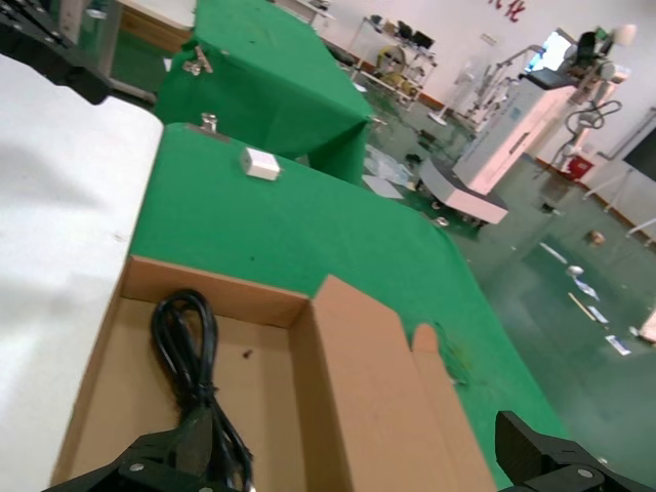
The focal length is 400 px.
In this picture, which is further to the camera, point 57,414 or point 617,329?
point 617,329

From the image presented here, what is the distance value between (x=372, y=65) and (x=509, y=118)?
10.208 feet

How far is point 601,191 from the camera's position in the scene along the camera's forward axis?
6078 millimetres

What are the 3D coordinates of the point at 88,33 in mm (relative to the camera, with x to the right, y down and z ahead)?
(-1051, -938, 1728)

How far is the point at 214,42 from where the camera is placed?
1.054 metres

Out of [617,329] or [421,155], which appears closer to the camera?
[617,329]

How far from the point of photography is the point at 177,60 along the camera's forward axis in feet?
3.385

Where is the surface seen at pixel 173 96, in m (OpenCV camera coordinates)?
(-0.424, -0.412, 1.082)

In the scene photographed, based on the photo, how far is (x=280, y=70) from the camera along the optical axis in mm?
1167

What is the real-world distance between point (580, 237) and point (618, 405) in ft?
9.832

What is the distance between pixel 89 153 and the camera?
0.500 m

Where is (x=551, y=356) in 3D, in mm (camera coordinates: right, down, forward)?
(1336, 648, 2400)

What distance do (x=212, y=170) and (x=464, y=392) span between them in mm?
476

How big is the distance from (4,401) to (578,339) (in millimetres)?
3153

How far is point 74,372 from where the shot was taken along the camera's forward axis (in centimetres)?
30.3

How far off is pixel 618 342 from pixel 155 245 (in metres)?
3.547

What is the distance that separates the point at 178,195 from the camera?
52.9 centimetres

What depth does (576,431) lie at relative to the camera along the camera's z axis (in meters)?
1.967

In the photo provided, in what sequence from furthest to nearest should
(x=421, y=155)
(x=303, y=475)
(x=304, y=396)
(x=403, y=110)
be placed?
(x=403, y=110), (x=421, y=155), (x=304, y=396), (x=303, y=475)

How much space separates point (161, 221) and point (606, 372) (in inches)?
117.27

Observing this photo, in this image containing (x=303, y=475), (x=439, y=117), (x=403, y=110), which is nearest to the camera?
(x=303, y=475)

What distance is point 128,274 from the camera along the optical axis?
35.1 cm

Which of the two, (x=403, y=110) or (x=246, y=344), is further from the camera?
(x=403, y=110)
